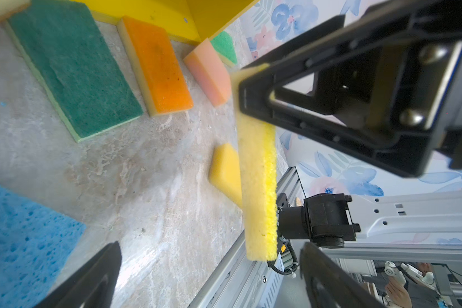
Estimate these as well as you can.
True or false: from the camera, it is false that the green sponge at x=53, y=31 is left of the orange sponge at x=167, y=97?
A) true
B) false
B)
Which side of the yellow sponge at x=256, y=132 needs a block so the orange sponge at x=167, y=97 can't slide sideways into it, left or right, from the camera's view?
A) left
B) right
A)
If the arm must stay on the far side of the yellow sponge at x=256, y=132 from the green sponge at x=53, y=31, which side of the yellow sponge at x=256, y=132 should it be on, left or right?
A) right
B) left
A)
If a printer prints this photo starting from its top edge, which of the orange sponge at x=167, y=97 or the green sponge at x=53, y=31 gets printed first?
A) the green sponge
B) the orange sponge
A)
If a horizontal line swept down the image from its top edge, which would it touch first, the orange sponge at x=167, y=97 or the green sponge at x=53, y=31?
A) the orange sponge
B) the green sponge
B)
